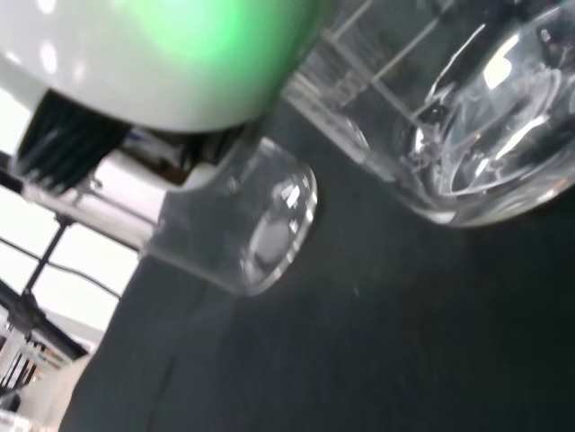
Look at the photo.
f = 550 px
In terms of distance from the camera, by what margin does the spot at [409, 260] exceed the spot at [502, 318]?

approximately 3.6 centimetres

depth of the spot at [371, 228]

approximately 17.2 centimetres

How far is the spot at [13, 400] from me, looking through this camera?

approximately 85.7 centimetres

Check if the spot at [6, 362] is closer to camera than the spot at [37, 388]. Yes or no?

no

